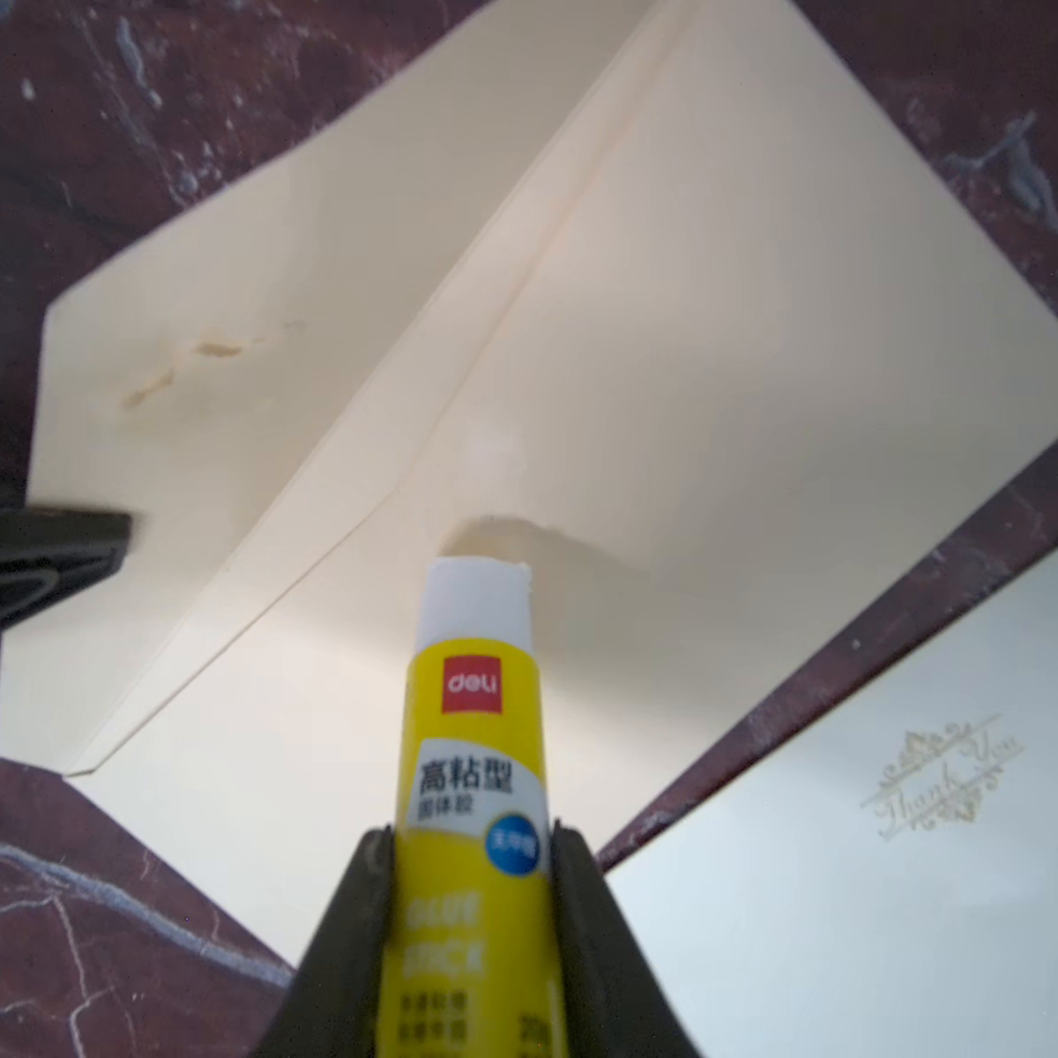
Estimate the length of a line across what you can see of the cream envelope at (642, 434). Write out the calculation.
True size ≈ 22.4 cm
Edge pixels: (172, 863), (931, 173)
Size in the image = √((931 - 172)² + (863 - 173)²) = 1026 px
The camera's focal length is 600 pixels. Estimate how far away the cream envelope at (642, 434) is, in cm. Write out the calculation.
Distance = focal length · true size / size in the image = 600 · 22.4 / 1026 = 13.1 cm
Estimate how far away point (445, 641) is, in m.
0.107
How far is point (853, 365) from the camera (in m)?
0.121
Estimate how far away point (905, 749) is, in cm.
13.6
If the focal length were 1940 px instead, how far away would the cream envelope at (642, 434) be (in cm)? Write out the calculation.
Distance = focal length · true size / size in the image = 1940 · 22.4 / 1026 = 42.4 cm
